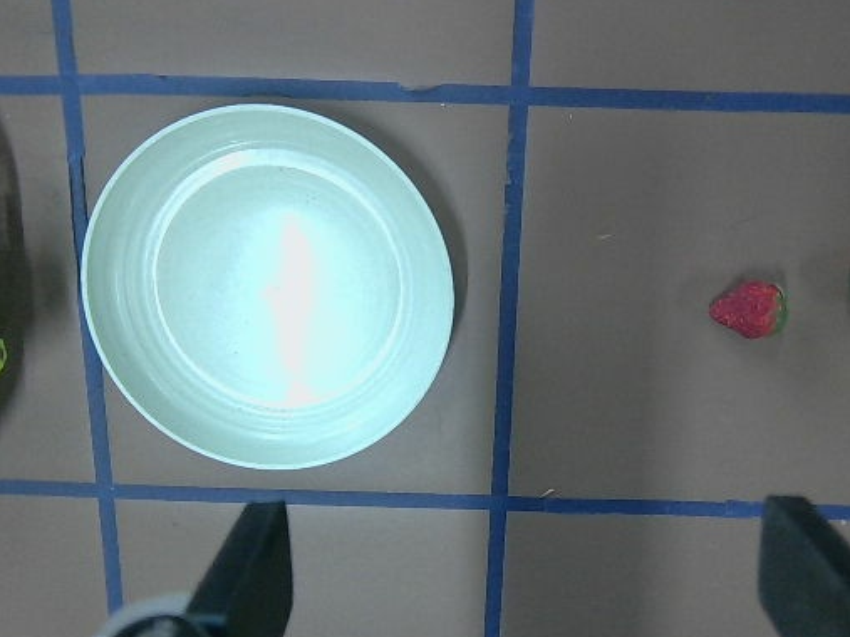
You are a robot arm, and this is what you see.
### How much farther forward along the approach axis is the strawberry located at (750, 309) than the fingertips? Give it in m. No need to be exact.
0.26

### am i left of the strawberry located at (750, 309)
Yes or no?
yes

